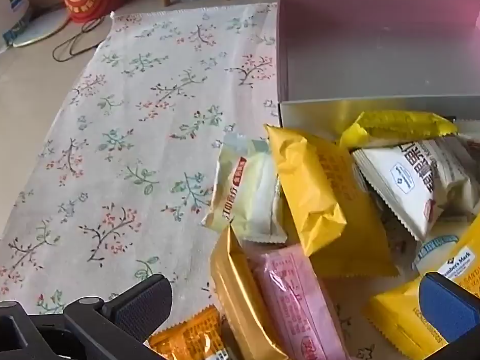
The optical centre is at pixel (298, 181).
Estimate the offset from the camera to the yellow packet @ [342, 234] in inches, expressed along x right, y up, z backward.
(1.0, -1.0, -8.0)

